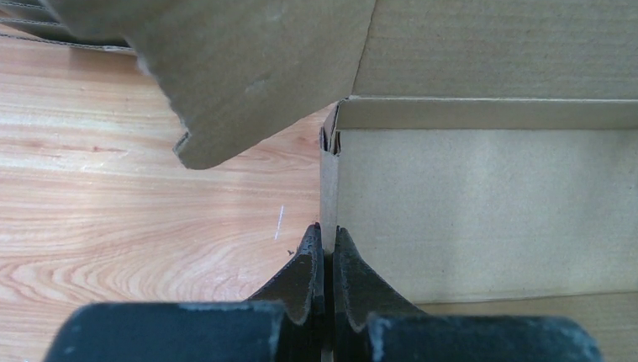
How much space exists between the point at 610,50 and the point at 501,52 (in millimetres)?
35

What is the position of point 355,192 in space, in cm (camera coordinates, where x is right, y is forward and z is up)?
(1.7, 16.4, -0.5)

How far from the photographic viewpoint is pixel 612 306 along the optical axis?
0.178m

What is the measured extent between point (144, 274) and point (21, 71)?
6.49 inches

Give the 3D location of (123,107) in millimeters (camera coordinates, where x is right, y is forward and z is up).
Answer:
(-133, 253, 50)

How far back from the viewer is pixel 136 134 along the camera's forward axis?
0.815 feet

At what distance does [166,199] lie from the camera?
0.238 metres

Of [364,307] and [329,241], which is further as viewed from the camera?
[329,241]

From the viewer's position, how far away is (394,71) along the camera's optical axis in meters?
0.113

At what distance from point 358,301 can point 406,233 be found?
10.0cm

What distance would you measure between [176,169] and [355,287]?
19.2 centimetres

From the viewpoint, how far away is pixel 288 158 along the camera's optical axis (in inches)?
9.87

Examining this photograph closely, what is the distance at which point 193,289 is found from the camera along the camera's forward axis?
225mm

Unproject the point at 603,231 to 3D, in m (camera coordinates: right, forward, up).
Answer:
(0.146, 0.178, -0.026)

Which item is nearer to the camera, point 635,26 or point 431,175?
point 635,26

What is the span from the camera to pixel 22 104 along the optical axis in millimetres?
249

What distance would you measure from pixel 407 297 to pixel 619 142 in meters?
0.127

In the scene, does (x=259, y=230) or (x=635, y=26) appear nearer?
(x=635, y=26)

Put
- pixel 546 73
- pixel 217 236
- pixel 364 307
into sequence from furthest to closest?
pixel 217 236 → pixel 546 73 → pixel 364 307

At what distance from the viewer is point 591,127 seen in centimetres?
16.1

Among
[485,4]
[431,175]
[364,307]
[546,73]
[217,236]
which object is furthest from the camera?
[217,236]

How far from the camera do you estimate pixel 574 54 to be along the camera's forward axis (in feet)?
0.357

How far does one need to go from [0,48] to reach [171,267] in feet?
0.635
